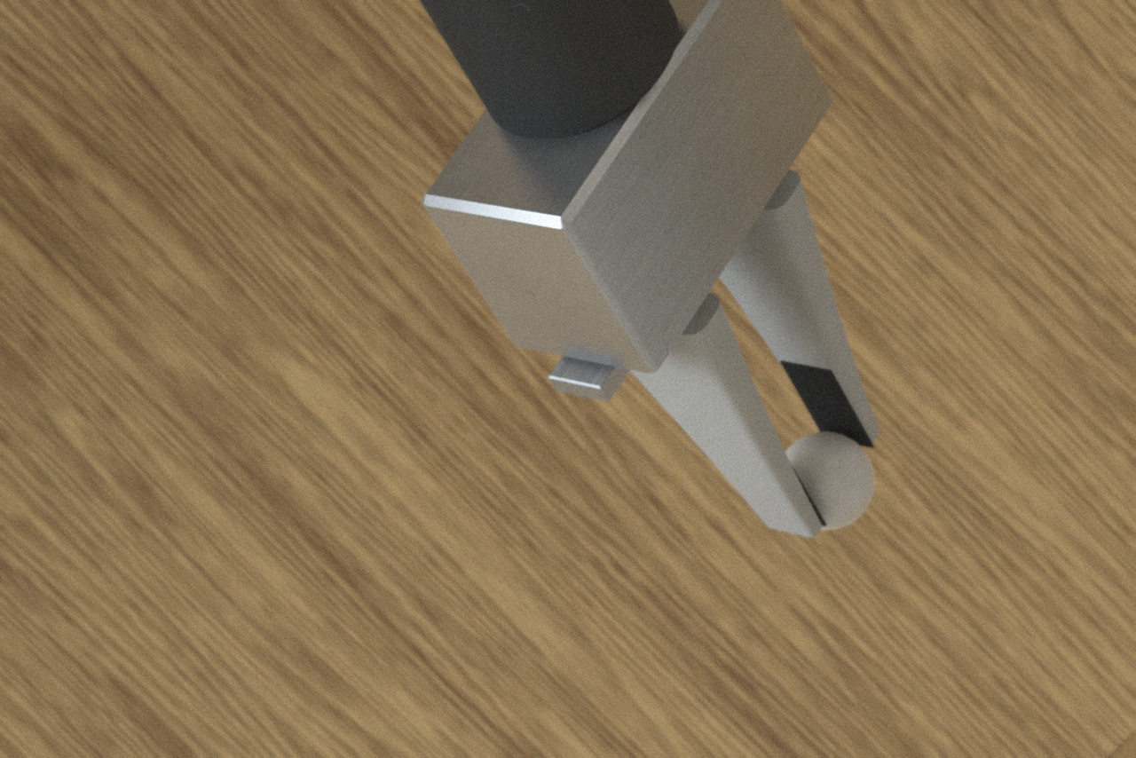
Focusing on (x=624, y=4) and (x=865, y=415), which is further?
(x=865, y=415)

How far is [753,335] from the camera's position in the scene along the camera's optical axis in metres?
1.217

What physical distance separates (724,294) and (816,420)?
0.326 metres

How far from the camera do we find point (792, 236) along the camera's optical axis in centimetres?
82.9

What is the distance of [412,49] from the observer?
3.987ft

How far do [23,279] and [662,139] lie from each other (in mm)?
495

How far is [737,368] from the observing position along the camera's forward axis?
2.697 ft

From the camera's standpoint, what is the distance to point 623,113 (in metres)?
0.768

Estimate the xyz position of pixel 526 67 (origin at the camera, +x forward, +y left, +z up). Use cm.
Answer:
(75.3, 0.9, 7.1)

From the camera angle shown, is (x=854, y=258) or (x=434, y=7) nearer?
(x=434, y=7)

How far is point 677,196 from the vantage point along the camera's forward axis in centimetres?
78.3

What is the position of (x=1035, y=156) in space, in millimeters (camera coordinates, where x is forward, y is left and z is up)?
(1216, -172, 82)

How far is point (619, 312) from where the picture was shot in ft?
2.538

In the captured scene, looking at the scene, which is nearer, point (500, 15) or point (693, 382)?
point (500, 15)

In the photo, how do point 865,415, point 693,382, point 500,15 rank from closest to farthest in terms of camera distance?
point 500,15 → point 693,382 → point 865,415

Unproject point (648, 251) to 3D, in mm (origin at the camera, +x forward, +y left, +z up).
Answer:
(778, -19, 30)

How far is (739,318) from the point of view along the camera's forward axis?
47.91 inches

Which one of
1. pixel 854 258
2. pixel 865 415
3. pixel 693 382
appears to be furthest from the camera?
pixel 854 258

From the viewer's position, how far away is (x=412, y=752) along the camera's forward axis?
1.220m

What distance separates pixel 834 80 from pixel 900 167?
40 mm

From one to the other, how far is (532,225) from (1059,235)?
49.4cm

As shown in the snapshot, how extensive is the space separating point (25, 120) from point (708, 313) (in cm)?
47.9

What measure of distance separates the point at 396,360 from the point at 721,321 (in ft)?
1.382
